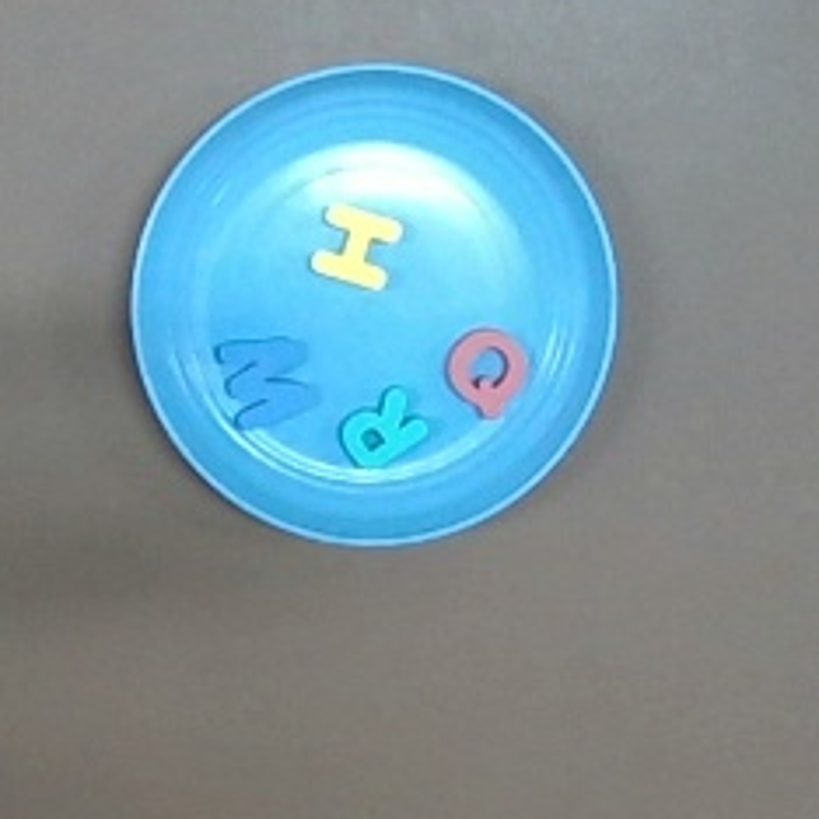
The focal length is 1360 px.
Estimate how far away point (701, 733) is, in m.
0.613
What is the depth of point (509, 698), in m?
0.608
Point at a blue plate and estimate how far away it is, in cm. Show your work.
Location: (372, 299)
Edges: (134, 306), (614, 306)
Apparent span = 614 − 134 = 480 px
Actual span ≈ 19.5 cm
Distance = focal length × actual span ÷ apparent span = 1360 × 19.5 ÷ 480 = 55.2 cm
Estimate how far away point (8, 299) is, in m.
0.569
